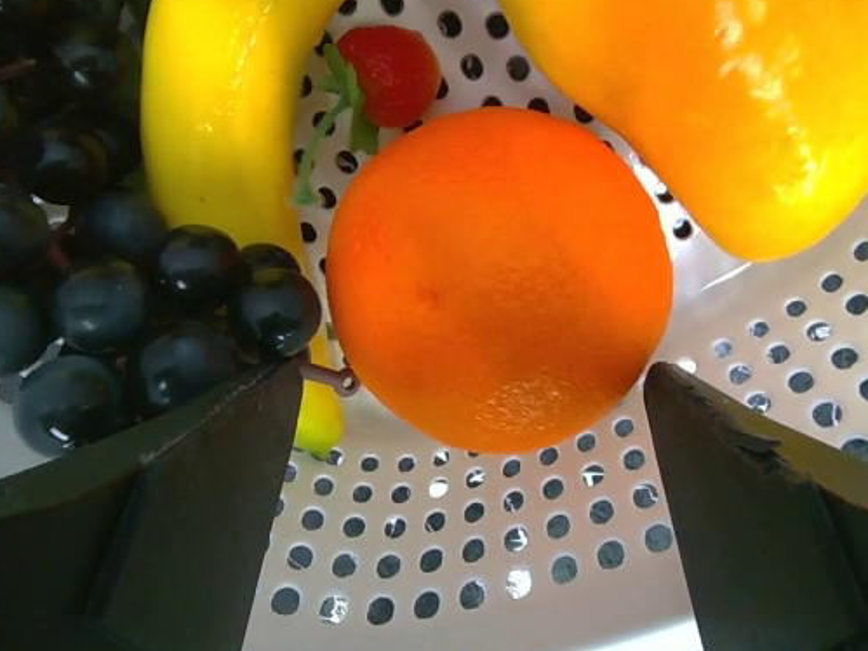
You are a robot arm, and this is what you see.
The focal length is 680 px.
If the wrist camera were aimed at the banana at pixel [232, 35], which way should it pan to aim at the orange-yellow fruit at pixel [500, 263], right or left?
Right
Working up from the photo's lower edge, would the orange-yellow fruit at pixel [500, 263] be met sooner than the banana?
Yes
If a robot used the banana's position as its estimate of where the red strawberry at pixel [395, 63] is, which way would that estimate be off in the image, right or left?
Left
